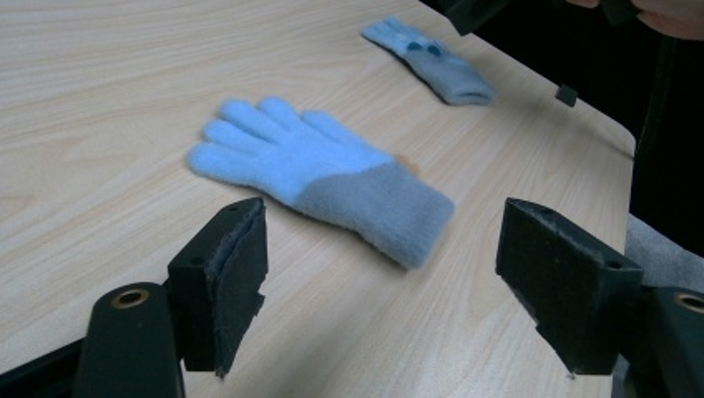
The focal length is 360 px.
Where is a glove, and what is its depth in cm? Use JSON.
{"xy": [289, 153], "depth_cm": 18.6}
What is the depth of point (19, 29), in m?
0.197
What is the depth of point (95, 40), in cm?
21.0
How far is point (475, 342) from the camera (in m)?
0.160
